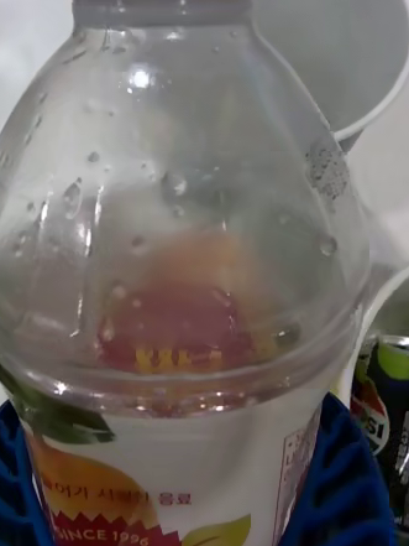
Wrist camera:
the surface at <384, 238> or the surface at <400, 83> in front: surface at <400, 83>
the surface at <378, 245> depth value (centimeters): 51
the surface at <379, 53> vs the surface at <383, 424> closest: surface at <383, 424>
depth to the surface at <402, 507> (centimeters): 29
